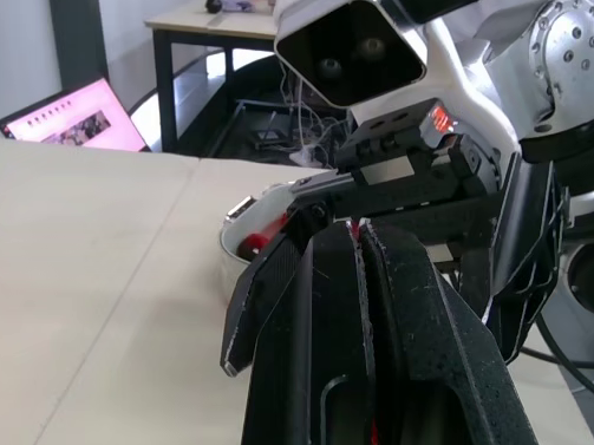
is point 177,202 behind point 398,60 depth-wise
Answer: Yes.
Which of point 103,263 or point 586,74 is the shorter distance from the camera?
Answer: Point 586,74.
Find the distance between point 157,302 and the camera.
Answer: About 42.7 cm.
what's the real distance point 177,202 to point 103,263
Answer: About 13.3 cm.
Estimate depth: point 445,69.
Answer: About 15.8 cm.
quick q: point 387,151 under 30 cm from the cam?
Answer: Yes.
